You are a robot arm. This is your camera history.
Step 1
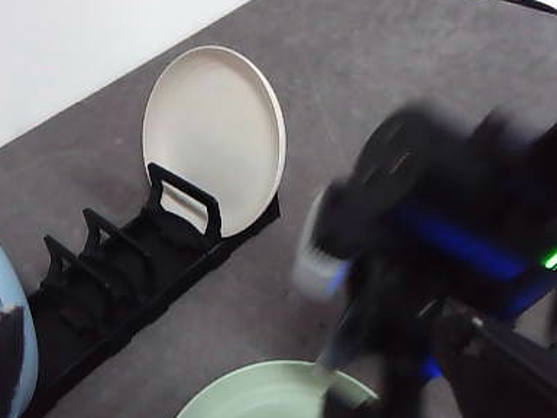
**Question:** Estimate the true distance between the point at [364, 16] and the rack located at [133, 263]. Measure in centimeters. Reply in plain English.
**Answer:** approx 58.9 cm

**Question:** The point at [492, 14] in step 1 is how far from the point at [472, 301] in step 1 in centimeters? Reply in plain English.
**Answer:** Looks like 79.1 cm.

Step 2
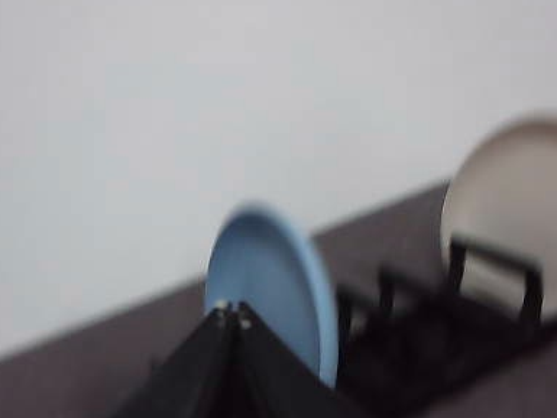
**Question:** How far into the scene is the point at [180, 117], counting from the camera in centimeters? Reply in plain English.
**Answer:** 82.0 cm.

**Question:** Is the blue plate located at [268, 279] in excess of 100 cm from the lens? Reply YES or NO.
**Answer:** NO

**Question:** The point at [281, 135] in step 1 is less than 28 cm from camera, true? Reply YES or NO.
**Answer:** NO

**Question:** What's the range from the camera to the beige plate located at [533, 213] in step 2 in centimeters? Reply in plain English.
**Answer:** 66.4 cm or so.

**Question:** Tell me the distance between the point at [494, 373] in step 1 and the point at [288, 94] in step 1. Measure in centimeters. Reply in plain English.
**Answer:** I get 81.8 cm.

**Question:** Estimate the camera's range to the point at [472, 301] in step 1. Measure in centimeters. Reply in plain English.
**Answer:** I'd estimate 32.0 cm.

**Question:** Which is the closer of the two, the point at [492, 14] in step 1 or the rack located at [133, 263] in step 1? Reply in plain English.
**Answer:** The rack located at [133, 263] in step 1 sits closer.

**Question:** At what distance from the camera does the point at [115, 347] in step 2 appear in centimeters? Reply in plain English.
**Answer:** About 75.8 cm.

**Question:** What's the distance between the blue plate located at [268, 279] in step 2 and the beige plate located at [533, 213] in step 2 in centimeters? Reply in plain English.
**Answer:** About 28.3 cm.

